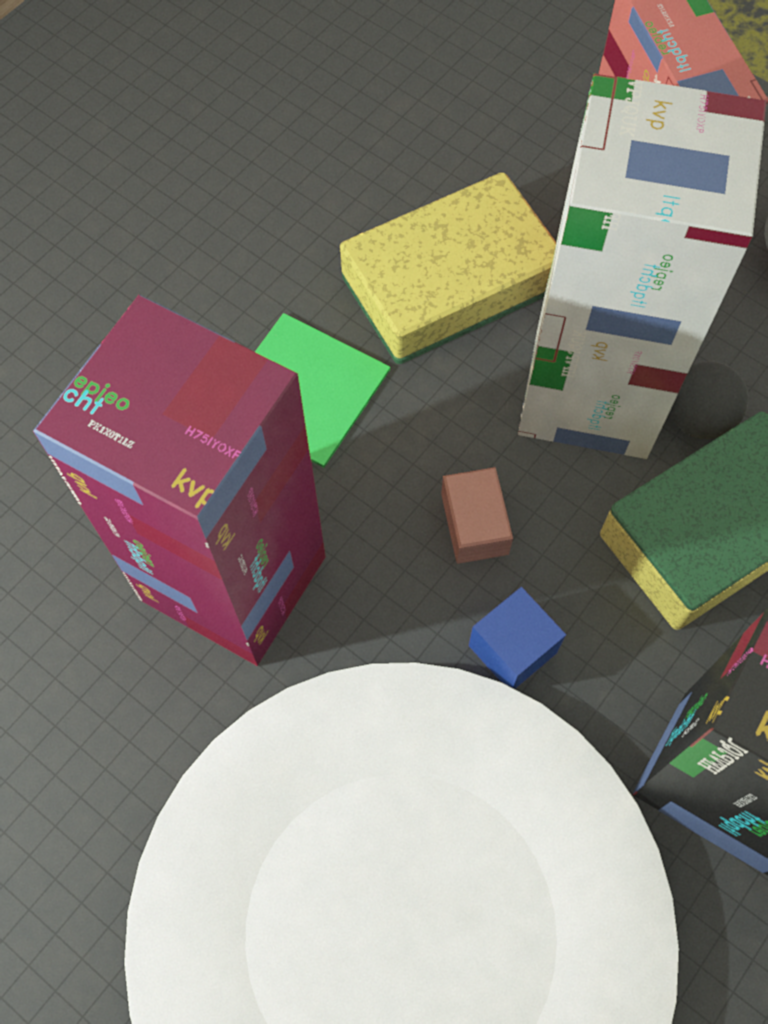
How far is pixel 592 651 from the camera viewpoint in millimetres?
585

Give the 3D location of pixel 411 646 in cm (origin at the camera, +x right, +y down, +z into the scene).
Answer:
(1.4, 7.1, 58.6)

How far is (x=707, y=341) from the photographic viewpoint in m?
0.66

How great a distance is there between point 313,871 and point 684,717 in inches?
7.52

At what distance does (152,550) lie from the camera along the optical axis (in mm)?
481

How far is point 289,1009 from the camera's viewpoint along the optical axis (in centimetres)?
51.3

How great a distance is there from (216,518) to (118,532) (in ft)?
0.28

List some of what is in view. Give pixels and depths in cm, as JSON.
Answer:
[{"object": "sponge", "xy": [449, 267], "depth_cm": 64.1}, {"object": "box", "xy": [640, 259], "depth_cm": 47.2}]

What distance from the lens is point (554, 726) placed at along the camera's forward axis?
0.55 metres

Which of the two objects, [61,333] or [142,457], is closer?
[142,457]

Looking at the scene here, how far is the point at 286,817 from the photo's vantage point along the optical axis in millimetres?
547

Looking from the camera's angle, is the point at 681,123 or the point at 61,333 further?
the point at 61,333

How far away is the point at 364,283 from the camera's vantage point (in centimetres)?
63.9

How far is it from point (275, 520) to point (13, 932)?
23.9 cm

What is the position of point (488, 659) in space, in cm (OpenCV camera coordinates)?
(5.3, 7.5, 57.1)

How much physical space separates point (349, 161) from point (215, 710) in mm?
361

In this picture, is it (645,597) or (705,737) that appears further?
(645,597)

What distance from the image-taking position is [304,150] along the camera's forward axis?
718mm
